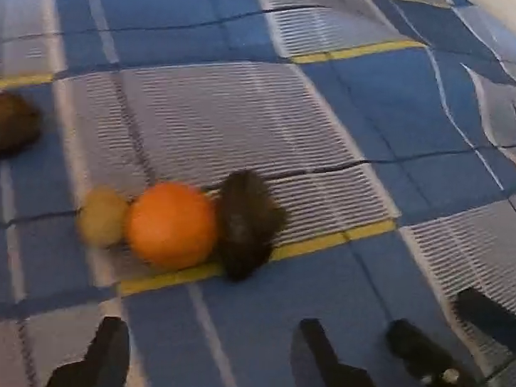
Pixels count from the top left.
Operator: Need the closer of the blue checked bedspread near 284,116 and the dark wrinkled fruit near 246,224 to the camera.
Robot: the dark wrinkled fruit
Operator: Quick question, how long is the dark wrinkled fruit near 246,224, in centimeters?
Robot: 4.7 cm
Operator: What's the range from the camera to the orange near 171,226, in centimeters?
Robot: 18.0 cm
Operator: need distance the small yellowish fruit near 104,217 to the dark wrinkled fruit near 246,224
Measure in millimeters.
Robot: 64 mm
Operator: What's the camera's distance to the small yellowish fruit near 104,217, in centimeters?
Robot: 19.4 cm
